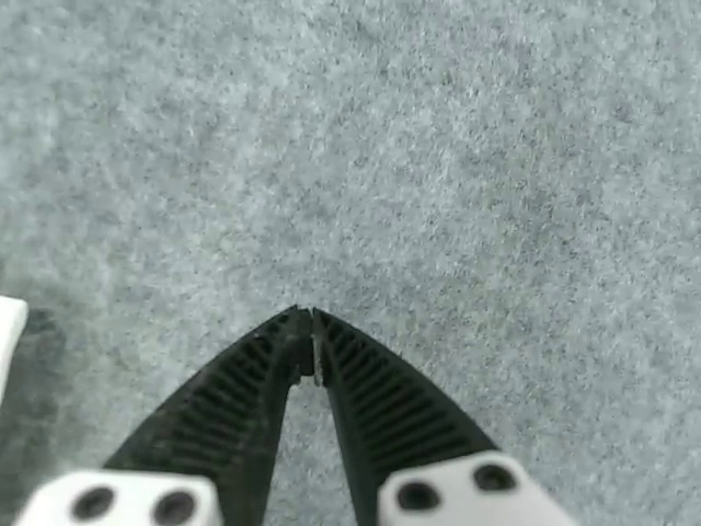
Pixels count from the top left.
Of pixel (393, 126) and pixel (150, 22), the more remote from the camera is pixel (393, 126).
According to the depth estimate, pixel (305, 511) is 6.2 inches from the camera.
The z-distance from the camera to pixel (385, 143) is 6.2 inches.
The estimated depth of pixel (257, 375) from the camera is 4.2 inches.
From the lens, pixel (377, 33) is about 6.0 inches away.
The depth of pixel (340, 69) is 5.9 inches.
